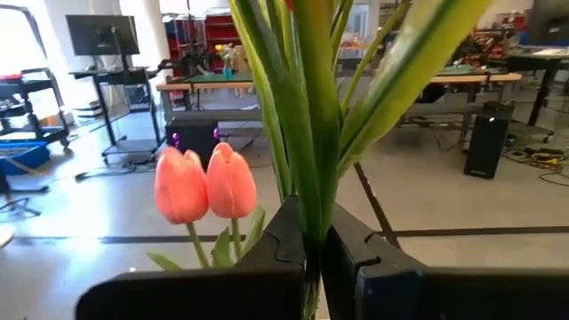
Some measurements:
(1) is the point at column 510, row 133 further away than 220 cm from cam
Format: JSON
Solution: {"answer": true}
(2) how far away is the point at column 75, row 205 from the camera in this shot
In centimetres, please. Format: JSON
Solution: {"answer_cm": 261.5}
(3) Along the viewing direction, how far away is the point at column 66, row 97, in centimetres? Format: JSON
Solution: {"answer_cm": 390.3}
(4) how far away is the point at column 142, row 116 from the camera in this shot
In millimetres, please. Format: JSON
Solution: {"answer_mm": 4981}
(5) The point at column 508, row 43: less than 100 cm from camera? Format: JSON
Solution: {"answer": false}
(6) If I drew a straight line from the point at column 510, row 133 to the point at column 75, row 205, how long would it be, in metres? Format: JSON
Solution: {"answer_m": 4.839}
